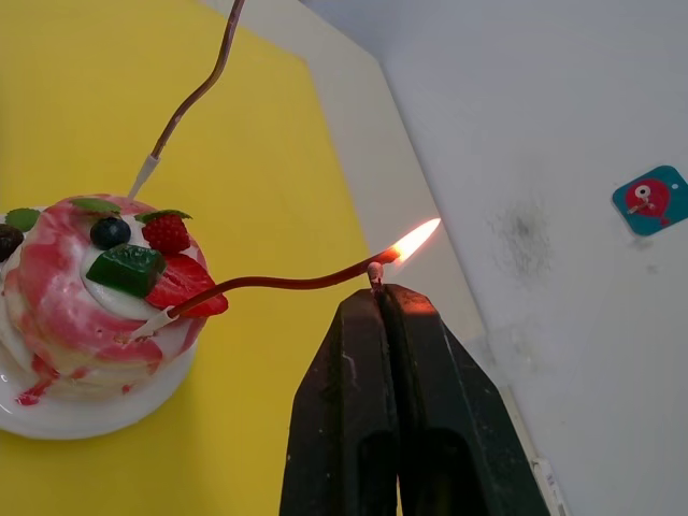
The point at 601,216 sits 0.592 m from the camera.
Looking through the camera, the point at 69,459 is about 0.194 m away.
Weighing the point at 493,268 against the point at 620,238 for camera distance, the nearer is the point at 620,238.
